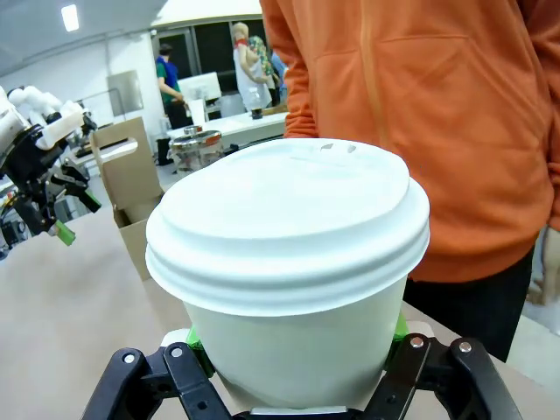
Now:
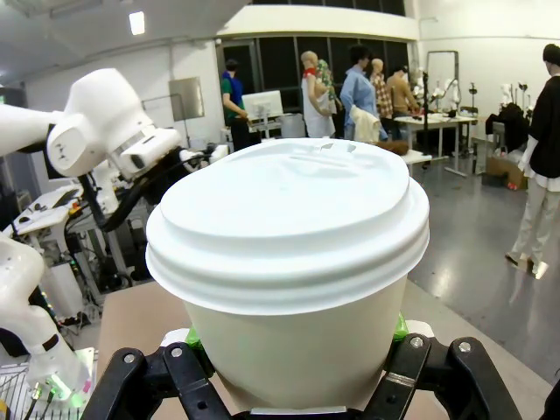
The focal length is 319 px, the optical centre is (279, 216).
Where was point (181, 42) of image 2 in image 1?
[116, 36]
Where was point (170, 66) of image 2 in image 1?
[106, 62]
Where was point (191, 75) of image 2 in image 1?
[128, 69]
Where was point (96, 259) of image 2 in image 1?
hidden
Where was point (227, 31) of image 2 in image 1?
[161, 20]
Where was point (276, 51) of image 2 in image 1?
[211, 36]
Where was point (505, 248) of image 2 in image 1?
hidden
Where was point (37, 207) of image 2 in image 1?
out of view
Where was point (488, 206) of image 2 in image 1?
hidden
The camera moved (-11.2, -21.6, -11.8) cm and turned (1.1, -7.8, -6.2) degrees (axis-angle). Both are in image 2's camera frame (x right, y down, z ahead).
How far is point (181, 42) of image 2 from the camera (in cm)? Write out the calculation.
In image 1: (116, 36)
Lens distortion: too large to triangulate
Depth by eye ≈ 518.7 cm
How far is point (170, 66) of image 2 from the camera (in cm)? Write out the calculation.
In image 1: (106, 62)
Lens distortion: too large to triangulate
Depth by eye ≈ 526.9 cm
